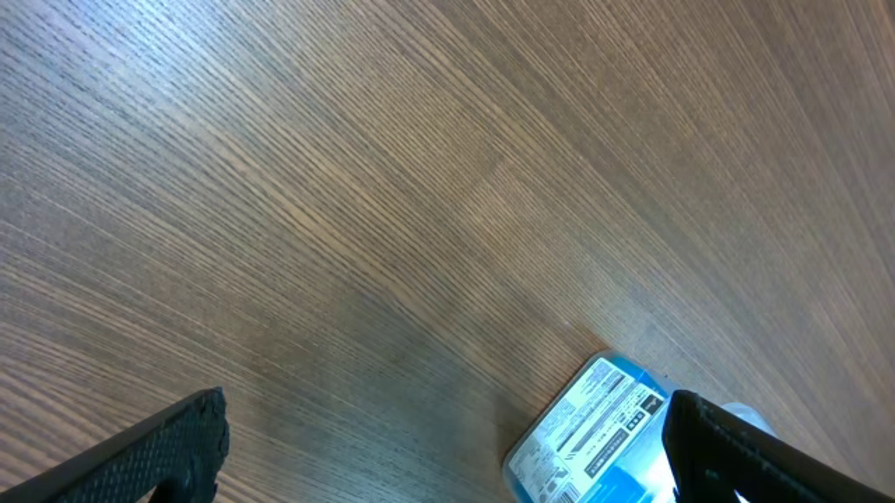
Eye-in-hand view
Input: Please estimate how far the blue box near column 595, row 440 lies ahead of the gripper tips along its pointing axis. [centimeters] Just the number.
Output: 11.8
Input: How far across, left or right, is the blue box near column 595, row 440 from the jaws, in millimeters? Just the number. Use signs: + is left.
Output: -86
